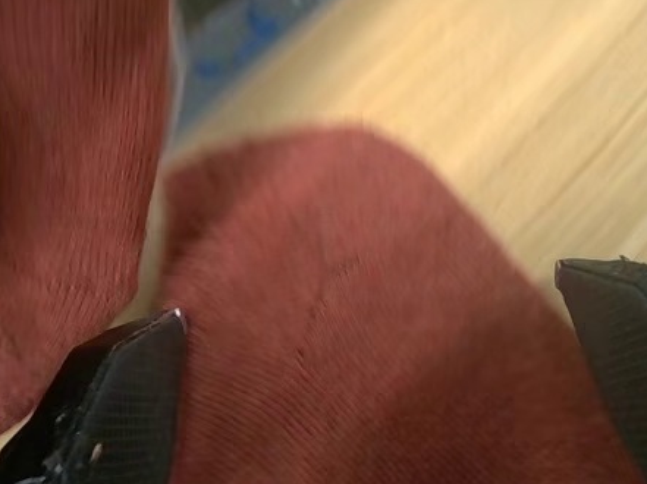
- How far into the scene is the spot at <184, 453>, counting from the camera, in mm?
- Estimated at 100 mm.
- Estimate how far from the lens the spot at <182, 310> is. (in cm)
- Somewhere near 11 cm.
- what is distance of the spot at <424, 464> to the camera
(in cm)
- Maybe 10 cm.
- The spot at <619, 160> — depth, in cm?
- The spot at <619, 160> sits about 13 cm away.
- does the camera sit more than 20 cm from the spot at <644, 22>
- No.
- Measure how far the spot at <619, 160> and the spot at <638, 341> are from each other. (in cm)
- Roughly 7 cm in a straight line.
